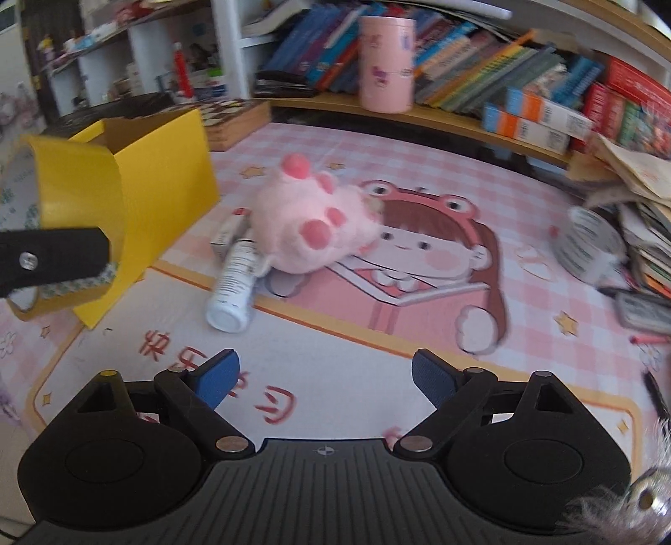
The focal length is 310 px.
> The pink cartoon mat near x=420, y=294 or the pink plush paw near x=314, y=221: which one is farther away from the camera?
pink cartoon mat
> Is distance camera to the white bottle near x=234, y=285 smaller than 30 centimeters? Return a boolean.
true
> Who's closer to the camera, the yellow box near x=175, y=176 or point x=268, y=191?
point x=268, y=191
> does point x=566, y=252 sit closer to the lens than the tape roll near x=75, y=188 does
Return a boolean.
false
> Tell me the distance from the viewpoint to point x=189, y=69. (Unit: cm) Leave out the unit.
67.7
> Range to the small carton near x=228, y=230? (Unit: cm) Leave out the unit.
27.2
